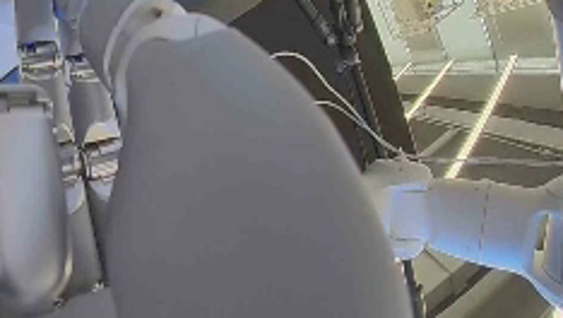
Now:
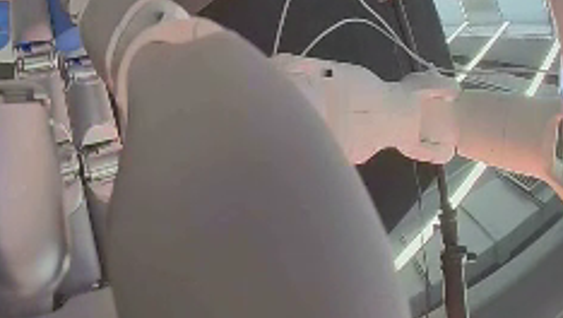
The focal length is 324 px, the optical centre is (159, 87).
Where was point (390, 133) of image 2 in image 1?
hidden
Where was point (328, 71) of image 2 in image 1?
hidden
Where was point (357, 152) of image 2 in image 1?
hidden
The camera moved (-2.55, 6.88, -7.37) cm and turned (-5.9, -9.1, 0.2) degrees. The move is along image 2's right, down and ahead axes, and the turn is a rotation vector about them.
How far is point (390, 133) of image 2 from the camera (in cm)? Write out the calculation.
Same point in image 1: hidden, so can't triangulate
Estimated depth ≈ 39.0 cm
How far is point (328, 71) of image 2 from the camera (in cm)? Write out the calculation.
Same point in image 1: hidden, so can't triangulate
Estimated depth ≈ 37.0 cm
